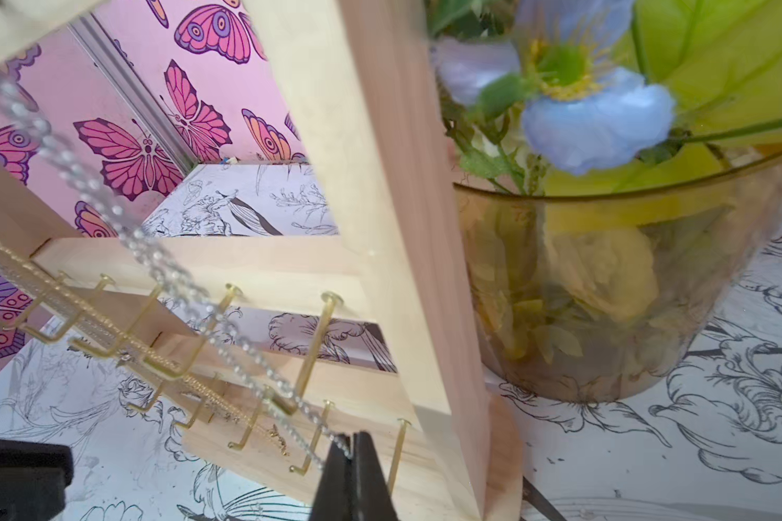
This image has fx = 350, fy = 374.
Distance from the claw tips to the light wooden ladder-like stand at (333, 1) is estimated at 9.5 cm.
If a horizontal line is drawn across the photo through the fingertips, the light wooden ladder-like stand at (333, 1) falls above it.
